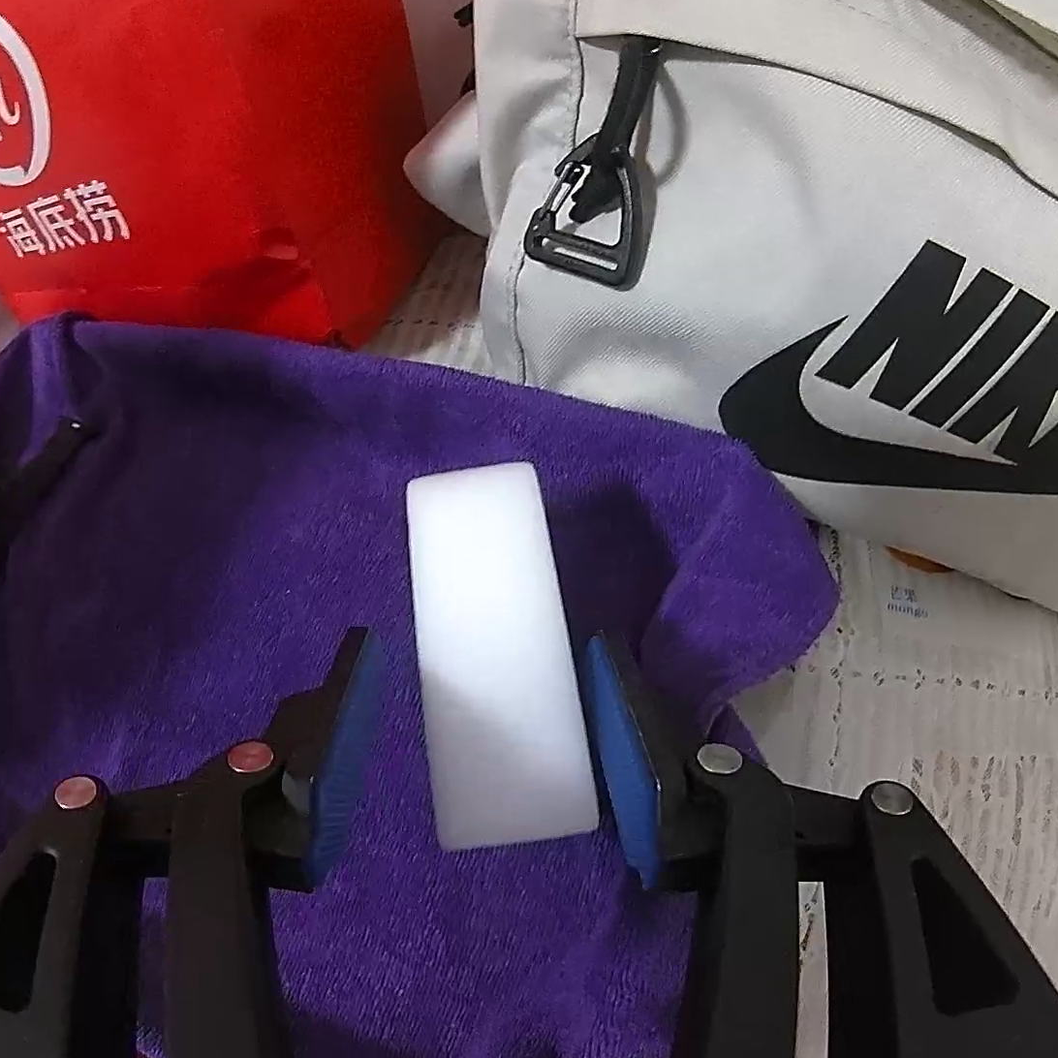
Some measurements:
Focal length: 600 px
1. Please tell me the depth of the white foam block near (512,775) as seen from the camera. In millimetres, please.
Maybe 100 mm.
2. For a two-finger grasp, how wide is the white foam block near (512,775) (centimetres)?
Around 2.9 cm, I'd say.
